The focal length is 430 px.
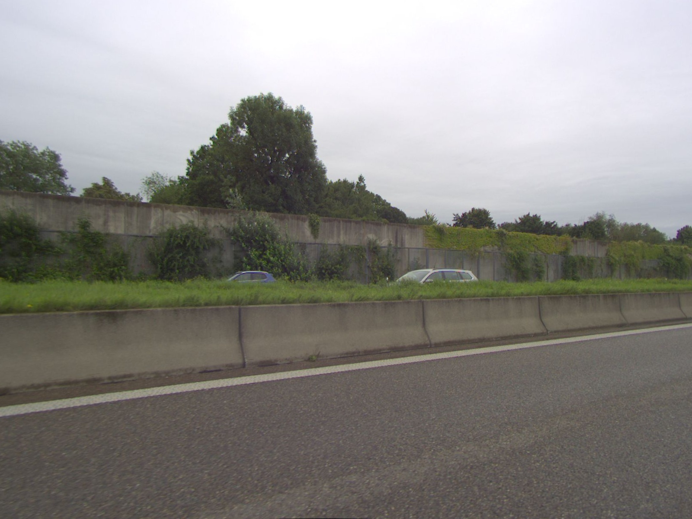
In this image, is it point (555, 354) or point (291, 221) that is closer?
point (555, 354)

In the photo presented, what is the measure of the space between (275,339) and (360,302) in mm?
1648

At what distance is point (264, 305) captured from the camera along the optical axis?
248 inches

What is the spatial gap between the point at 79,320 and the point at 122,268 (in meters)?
25.0

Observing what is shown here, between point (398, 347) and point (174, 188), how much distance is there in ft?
165

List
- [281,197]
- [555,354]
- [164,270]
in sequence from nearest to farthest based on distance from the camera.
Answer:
[555,354] → [164,270] → [281,197]

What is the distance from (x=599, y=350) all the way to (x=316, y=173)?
121 ft

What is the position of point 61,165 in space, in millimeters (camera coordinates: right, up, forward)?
(-46538, 14730, 67478)

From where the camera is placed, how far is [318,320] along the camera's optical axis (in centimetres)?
673

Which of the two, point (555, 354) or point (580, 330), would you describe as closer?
point (555, 354)

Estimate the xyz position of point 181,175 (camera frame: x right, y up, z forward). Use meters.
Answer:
(-17.36, 8.42, 43.99)

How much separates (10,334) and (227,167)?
42405 mm

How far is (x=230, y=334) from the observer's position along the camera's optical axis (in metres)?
5.92

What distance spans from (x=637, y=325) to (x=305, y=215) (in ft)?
92.1

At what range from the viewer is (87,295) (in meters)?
5.24

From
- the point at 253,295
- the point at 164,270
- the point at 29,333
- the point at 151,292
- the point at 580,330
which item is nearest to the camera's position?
the point at 29,333

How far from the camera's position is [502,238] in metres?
50.4

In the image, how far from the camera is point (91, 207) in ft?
89.8

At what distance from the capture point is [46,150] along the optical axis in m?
65.0

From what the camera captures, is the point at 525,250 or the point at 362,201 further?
the point at 525,250

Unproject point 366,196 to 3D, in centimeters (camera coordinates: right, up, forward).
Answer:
(235, 728, 5130)

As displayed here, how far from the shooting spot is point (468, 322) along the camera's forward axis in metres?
8.62

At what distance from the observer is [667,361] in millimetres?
6893
